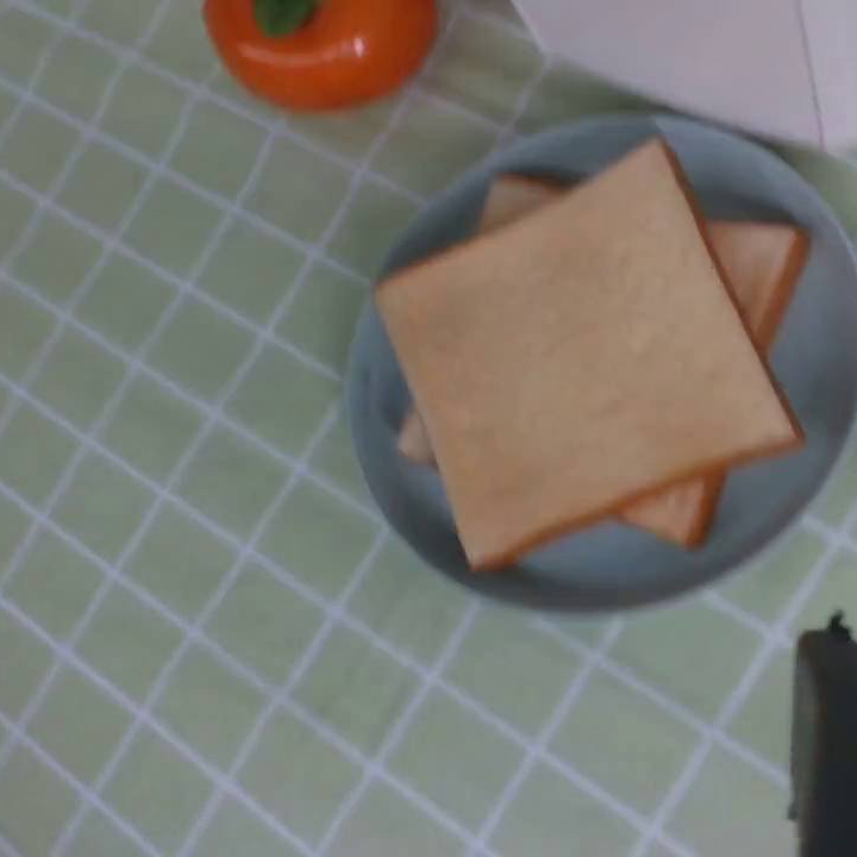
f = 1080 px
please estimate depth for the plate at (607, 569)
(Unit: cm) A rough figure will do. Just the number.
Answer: 37
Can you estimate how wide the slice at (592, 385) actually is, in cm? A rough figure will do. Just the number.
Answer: 11
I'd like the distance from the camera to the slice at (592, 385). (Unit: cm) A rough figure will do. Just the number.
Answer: 35
